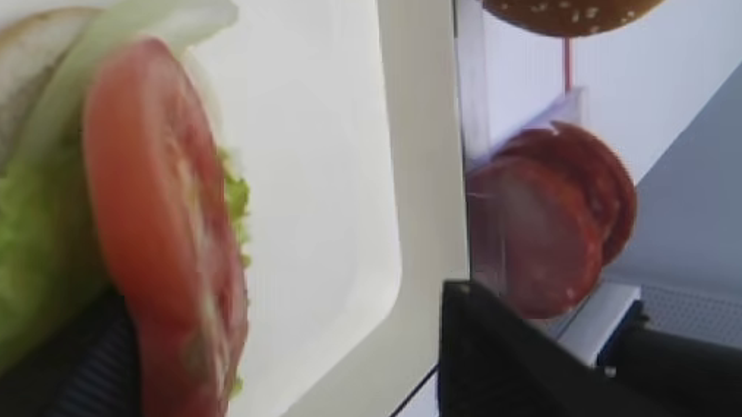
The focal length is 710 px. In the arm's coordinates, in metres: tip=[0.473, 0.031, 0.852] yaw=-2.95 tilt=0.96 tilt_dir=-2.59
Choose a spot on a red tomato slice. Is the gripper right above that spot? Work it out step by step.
Red tomato slice: pixel (164, 274)
Spot straight below the gripper: (58, 281)
Offset right in the picture ≈ -0.024 m (measured parallel to the ground, though from here the point appears right of the landing spot)
Offset up in the picture ≈ 0.014 m
Picture right, in the arm's axes = (cos(yaw), sin(yaw)) = (cos(-2.95), sin(-2.95)) = (-0.982, -0.190)
Picture up, in the arm's axes = (-sin(yaw), cos(yaw)) = (0.190, -0.982)
Move = offset right · picture right + offset up · picture up = -0.024 · (-0.982, -0.190) + 0.014 · (0.190, -0.982) = (0.026, -0.009) m
New position = tip + move = (0.473, 0.031) + (0.026, -0.009) = (0.499, 0.022) m
Distance to move = √(0.026² + (-0.009)²) = 0.028 m
Lined up (within 0.02 m)? 0.028 ≥ 0.02, so no
